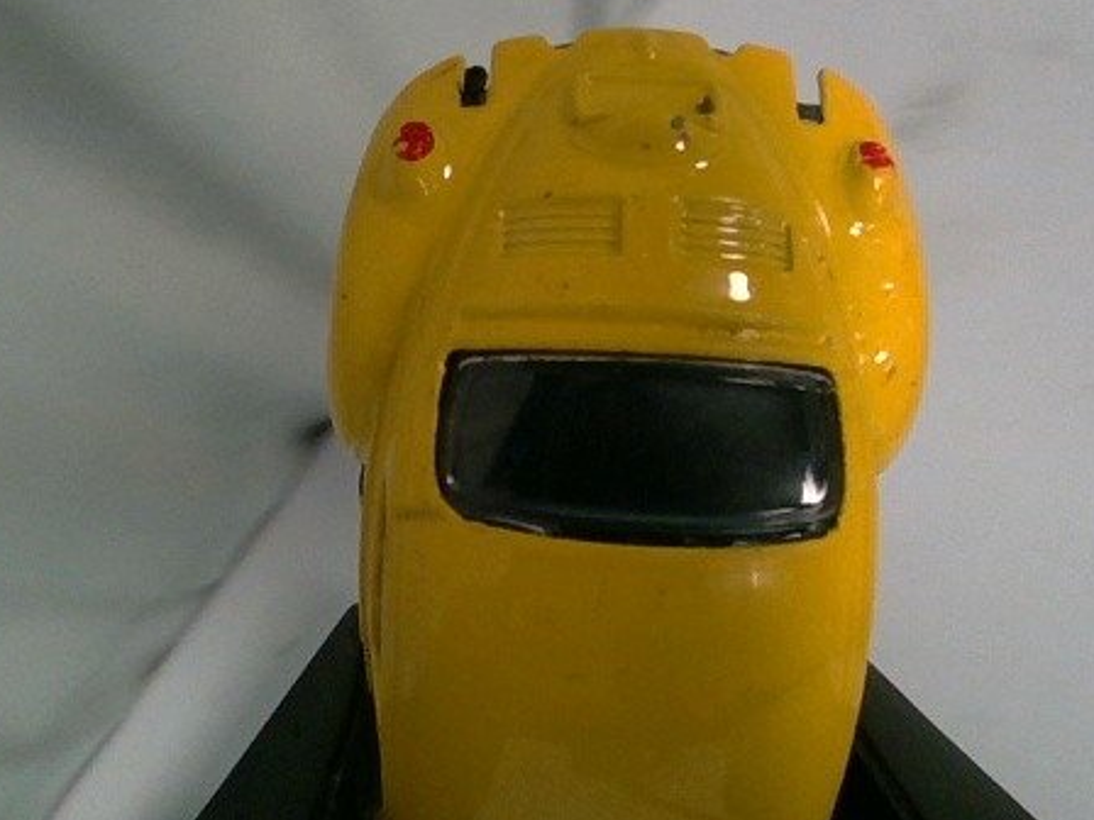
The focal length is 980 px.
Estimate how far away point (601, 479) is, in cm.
6.6
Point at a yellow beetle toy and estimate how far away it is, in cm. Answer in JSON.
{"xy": [631, 516], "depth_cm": 6.5}
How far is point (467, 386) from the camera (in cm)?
6.8
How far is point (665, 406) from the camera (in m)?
0.066
